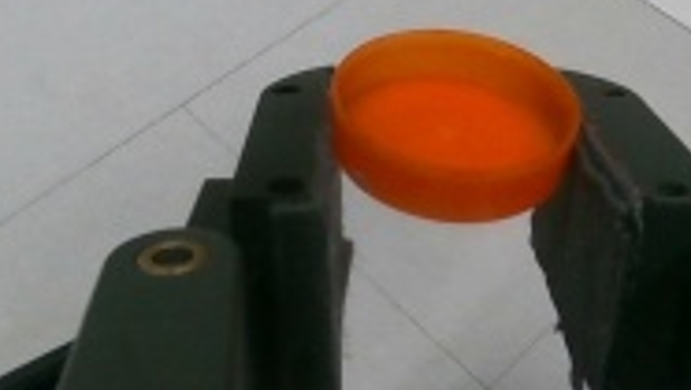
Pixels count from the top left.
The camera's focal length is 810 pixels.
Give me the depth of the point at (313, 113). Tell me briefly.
Maybe 9.5 centimeters.
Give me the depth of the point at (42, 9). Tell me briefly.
Maybe 20.3 centimeters.
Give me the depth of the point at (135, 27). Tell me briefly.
Maybe 19.8 centimeters.
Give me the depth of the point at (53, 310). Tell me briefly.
Maybe 15.6 centimeters.
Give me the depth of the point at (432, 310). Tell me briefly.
Maybe 15.4 centimeters.
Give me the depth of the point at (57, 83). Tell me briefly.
Maybe 18.9 centimeters.
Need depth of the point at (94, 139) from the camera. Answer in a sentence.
Its depth is about 17.9 centimeters.
